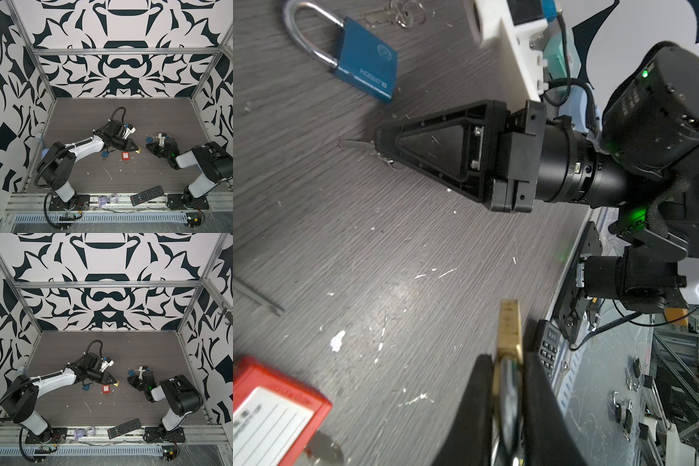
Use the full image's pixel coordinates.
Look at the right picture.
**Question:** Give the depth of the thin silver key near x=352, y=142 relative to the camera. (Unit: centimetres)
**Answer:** 18 cm.

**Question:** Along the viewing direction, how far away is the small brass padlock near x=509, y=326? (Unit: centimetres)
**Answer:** 9 cm.

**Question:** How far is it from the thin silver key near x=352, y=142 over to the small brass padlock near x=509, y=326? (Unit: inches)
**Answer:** 6 in.

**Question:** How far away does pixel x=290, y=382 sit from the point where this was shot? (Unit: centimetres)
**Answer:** 14 cm.

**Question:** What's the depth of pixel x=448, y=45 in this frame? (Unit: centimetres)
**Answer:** 25 cm.

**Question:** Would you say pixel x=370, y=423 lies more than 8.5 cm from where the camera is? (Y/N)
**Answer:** Y.

